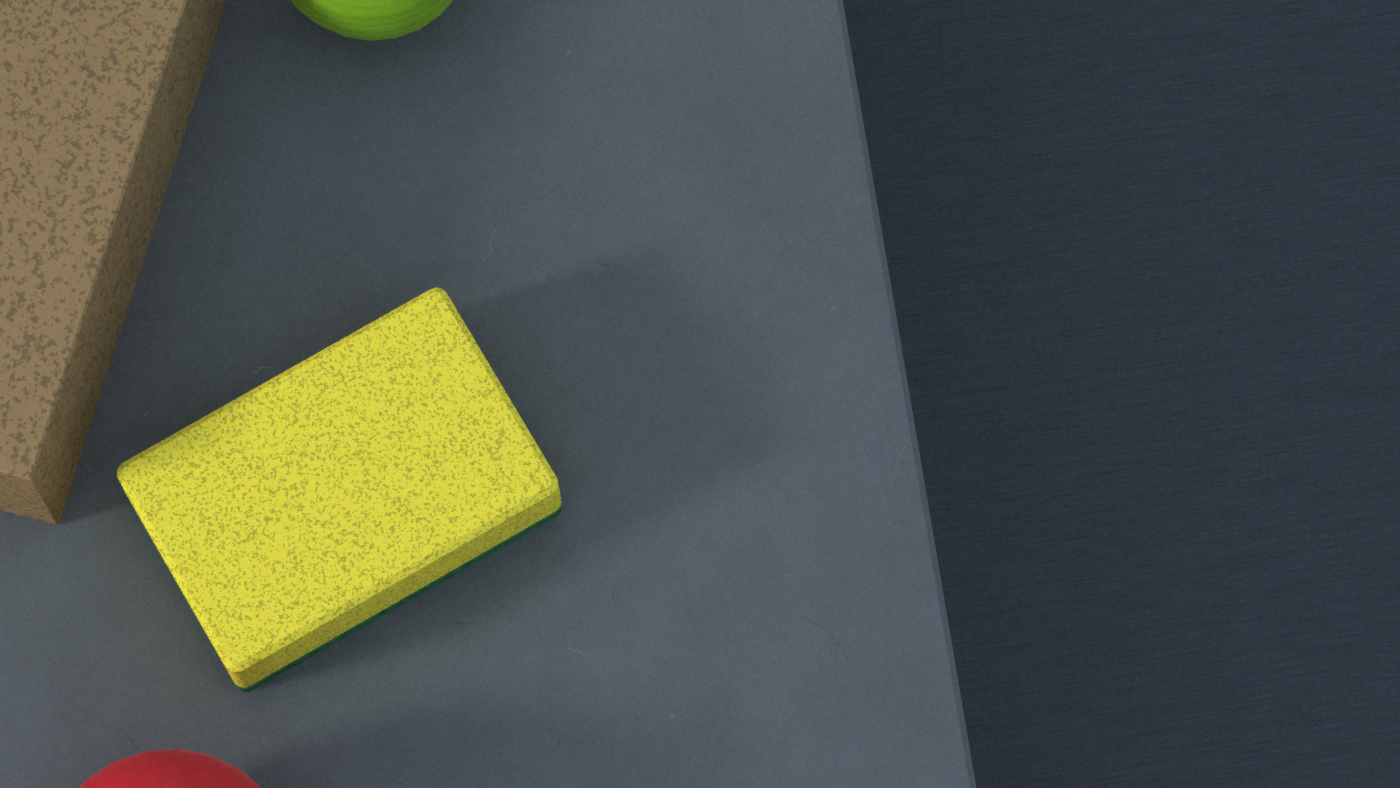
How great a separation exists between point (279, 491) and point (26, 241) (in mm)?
105

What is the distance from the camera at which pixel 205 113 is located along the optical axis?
1.617 m

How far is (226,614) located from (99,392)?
0.093m

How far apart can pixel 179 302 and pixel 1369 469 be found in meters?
0.805

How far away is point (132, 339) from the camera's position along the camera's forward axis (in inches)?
62.96

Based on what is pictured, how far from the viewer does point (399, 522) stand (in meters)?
1.549

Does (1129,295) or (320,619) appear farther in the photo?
(1129,295)

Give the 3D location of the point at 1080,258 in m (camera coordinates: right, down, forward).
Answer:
(0.168, -0.060, 2.292)

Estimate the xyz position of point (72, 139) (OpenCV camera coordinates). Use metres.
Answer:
(-0.187, -0.076, 1.552)

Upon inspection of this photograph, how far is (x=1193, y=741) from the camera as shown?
2237 mm

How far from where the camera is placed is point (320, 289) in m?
1.602

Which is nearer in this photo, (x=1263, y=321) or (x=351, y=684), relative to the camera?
(x=351, y=684)

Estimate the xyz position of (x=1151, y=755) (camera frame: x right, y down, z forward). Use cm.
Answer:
(19.4, 15.5, 223.6)

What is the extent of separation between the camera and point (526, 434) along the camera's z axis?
155.6 centimetres

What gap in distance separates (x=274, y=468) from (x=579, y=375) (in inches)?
4.04

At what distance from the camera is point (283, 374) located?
1.562 m

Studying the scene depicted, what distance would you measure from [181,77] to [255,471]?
127 mm

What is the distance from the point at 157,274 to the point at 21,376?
0.084 m

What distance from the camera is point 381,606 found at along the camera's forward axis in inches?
61.56

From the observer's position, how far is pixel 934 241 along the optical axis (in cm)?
229.4

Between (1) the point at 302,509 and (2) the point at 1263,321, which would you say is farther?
(2) the point at 1263,321
